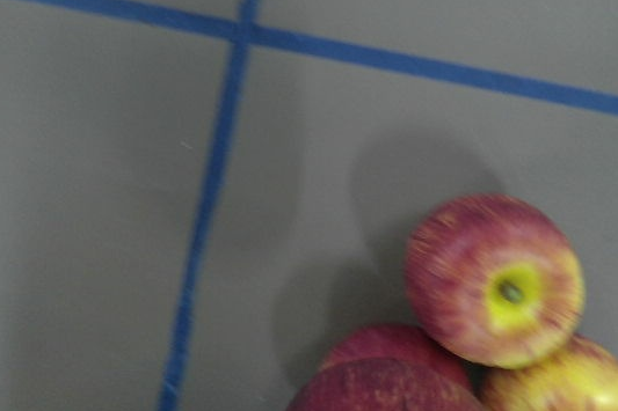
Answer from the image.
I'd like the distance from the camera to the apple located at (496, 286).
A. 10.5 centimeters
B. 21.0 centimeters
B. 21.0 centimeters
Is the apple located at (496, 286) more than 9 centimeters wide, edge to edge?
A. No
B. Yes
A. No
